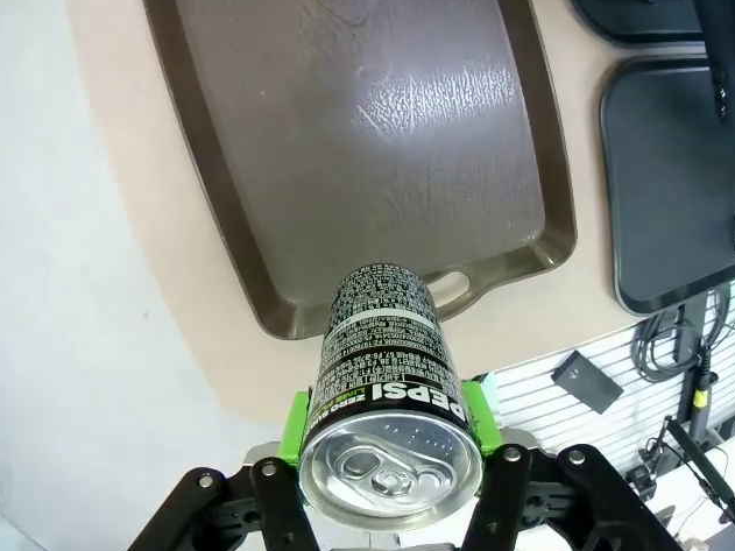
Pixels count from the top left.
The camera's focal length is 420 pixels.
Give the depth of the brown tray seen at (345, 147) relative to the camera.

approx. 32.3 centimetres

I want to know how far pixel (64, 154) is from the camera.

approx. 30.9 centimetres

Guess how far the can seen at (381, 336) is from the lens.

approx. 13.6 centimetres

depth from camera for pixel (393, 207)

approx. 34.5 centimetres

Along the viewing direction, how far away is pixel (705, 534)?

approx. 91.0 centimetres

